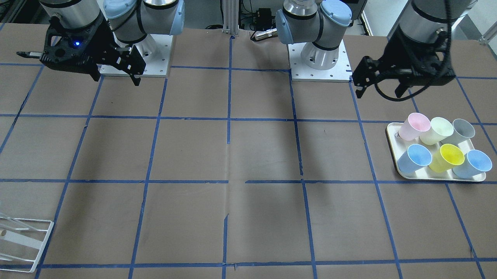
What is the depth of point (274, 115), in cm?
98.9
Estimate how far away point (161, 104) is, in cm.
99.1
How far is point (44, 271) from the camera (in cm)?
70.7
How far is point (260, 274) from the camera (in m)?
0.726
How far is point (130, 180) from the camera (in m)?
0.838
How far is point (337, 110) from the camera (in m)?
1.016
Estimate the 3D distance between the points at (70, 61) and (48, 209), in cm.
56.9
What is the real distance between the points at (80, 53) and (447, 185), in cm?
105.2
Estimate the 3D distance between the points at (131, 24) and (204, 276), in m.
0.835
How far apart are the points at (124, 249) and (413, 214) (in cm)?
85.2
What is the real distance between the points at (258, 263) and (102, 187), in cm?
51.6
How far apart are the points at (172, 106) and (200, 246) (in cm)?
50.3
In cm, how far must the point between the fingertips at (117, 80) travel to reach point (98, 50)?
13.0
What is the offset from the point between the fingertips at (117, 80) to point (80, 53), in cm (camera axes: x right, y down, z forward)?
2.8, -0.3, -17.9
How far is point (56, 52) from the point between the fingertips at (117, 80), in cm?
18.3
